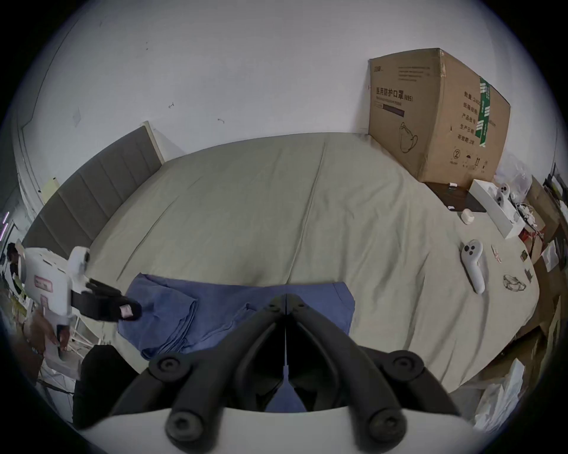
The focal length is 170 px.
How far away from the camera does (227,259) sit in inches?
12.87

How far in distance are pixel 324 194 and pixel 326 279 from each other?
0.812 ft

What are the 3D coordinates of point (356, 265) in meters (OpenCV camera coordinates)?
(0.131, 0.069, 0.281)

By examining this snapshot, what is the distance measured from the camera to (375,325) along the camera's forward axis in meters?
0.204

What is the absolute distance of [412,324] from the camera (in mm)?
189

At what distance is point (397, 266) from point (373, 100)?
3.124ft

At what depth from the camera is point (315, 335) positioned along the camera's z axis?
0.061 meters

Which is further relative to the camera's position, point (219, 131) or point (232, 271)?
point (219, 131)

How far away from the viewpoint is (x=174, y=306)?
9.64 inches

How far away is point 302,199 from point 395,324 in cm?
35.0

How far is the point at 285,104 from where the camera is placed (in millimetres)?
809

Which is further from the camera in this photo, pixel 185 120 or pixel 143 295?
pixel 185 120

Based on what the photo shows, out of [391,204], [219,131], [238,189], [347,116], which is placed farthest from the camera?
[219,131]

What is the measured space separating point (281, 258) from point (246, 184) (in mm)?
317

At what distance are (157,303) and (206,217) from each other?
0.853 feet

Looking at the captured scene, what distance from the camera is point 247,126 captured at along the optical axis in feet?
2.997

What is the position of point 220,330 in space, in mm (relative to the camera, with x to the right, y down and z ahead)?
(-101, 164, 224)

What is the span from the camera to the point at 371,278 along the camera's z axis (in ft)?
0.853

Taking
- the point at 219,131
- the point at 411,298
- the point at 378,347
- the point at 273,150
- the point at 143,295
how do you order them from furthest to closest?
the point at 219,131, the point at 273,150, the point at 143,295, the point at 411,298, the point at 378,347

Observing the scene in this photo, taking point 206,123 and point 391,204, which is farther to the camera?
point 206,123

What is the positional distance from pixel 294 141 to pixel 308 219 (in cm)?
60.0

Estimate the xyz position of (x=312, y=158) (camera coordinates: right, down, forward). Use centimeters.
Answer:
(11.3, -27.3, 62.2)

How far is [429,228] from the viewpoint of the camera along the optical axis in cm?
31.3
